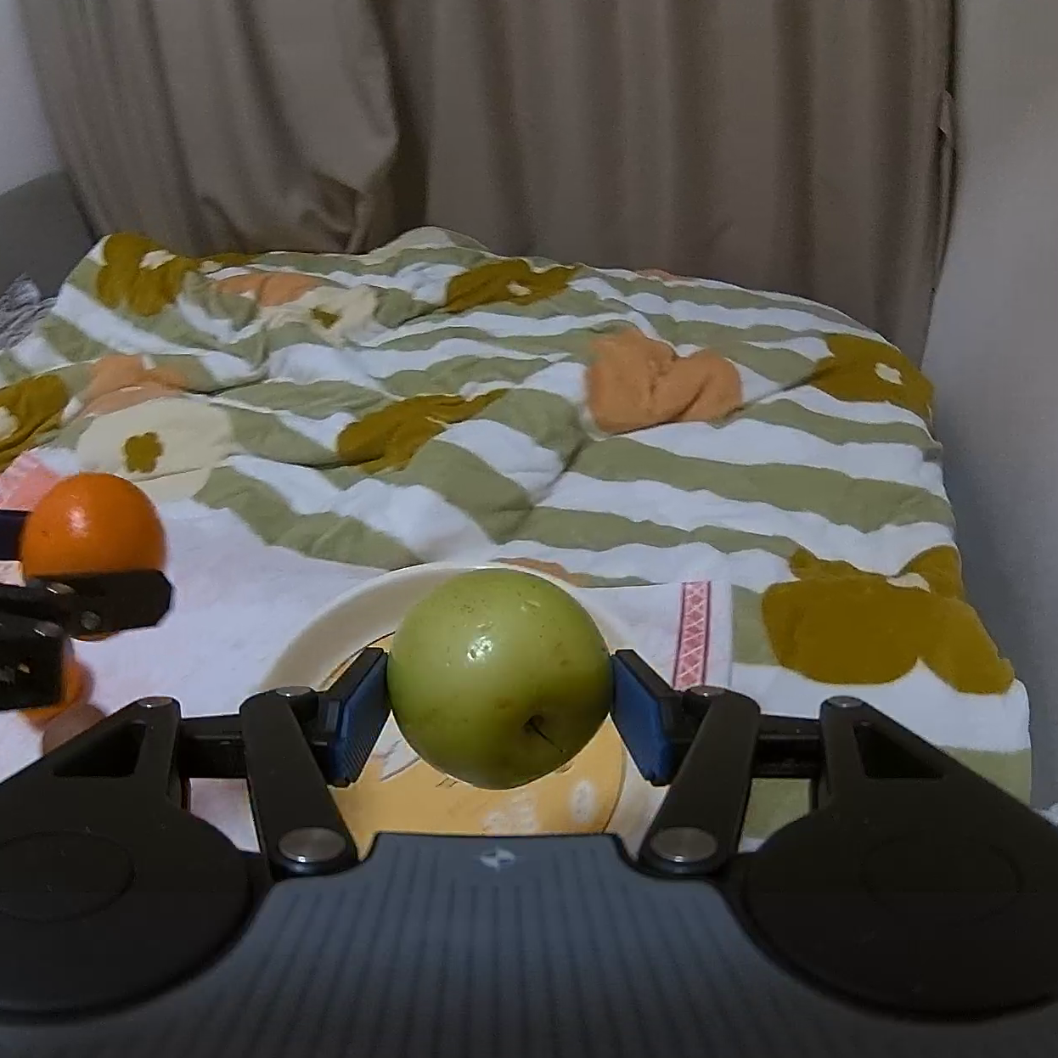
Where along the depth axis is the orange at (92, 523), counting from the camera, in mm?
173
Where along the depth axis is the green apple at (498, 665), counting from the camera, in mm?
119
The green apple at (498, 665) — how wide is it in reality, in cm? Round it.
5
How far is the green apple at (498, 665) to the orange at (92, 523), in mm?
142
